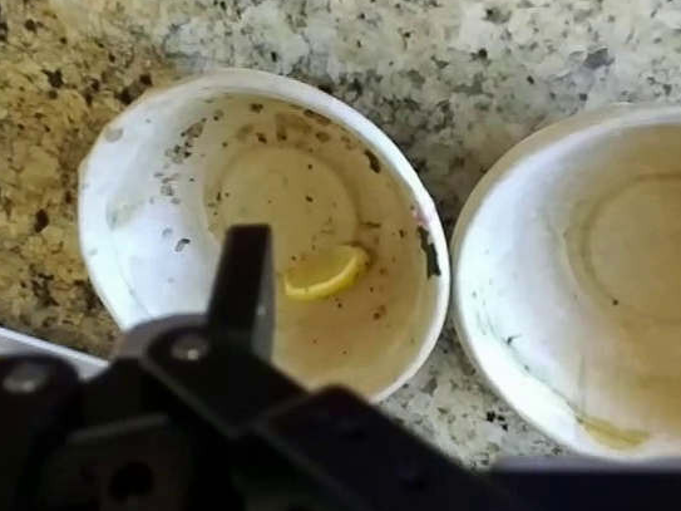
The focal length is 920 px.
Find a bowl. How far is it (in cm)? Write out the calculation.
Pixel: (233, 148)
Endpoints: (82, 165), (448, 279)
Span in pixels = sqrt((448 - 82)^2 + (279 - 165)^2) = 383 px
True span ≈ 19.9 cm
Distance from the camera = focal length * true span / span in pixels = 920 * 19.9 / 383 = 47.8 cm
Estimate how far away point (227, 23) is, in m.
0.491
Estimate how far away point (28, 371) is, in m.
0.106
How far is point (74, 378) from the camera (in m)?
0.109
